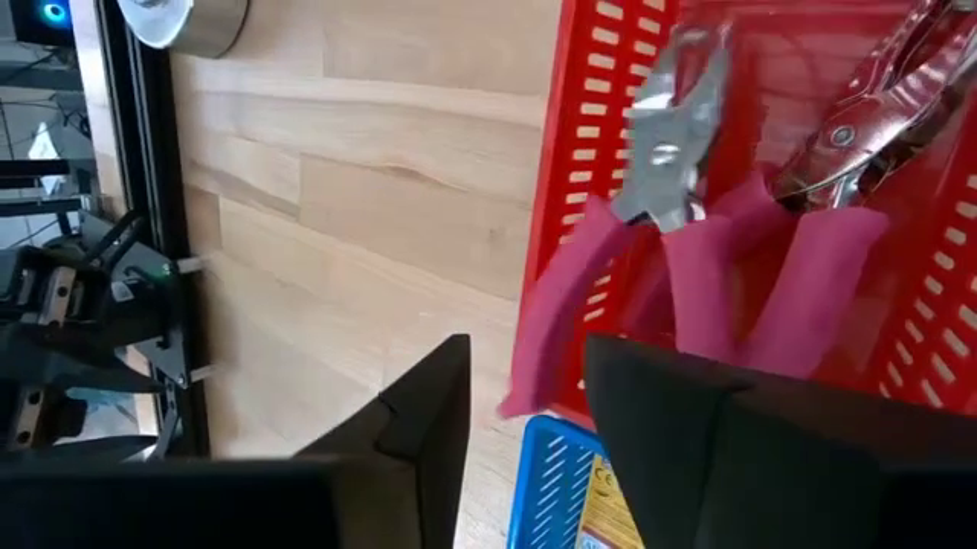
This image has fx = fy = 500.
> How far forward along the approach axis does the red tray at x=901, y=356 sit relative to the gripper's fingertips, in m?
approximately 0.034 m
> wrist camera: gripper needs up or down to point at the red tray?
down
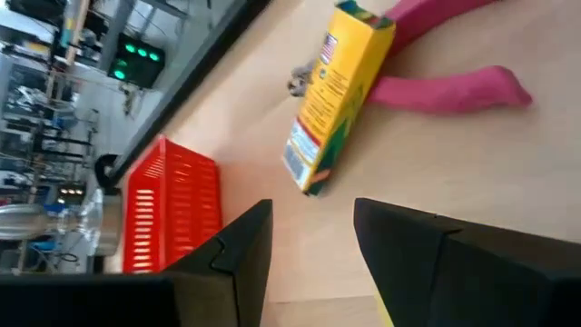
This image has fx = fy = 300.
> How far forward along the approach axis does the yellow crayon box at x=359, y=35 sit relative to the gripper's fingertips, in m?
approximately 0.060 m
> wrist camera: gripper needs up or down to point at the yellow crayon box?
up
